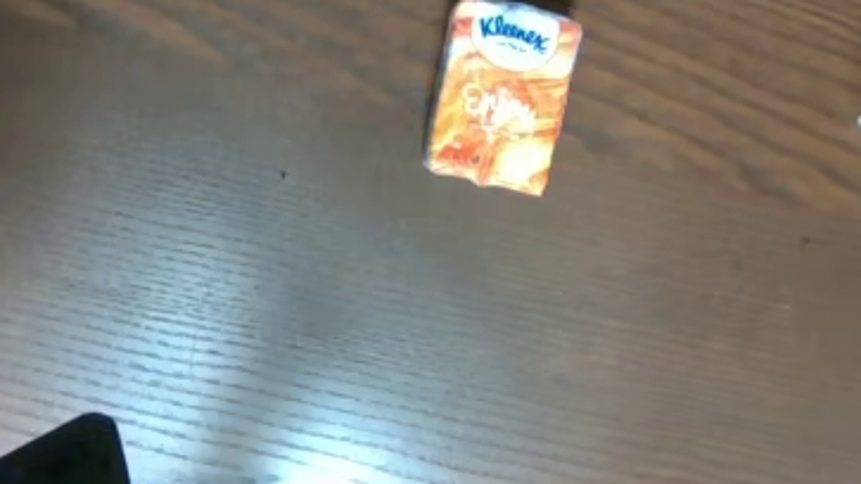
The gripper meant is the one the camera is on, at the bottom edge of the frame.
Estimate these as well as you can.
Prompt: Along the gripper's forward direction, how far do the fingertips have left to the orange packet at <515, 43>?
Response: approximately 0.234 meters

